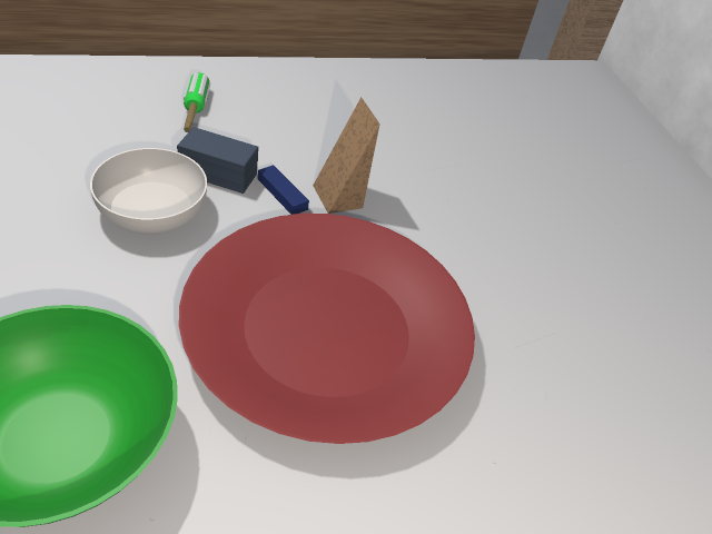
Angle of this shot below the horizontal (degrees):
45 degrees
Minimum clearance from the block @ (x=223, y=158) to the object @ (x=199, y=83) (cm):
2.7cm
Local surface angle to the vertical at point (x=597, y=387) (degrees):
90 degrees
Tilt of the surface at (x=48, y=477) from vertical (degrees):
90 degrees
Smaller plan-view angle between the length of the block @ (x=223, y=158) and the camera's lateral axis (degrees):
17 degrees
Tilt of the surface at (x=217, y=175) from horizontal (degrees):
90 degrees
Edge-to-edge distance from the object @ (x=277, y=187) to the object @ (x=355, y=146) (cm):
1.7cm
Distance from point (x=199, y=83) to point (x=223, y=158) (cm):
15.2cm
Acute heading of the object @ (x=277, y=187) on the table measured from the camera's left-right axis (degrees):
52 degrees
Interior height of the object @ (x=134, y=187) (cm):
2.9cm
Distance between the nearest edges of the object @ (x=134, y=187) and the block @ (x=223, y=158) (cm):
0.8cm
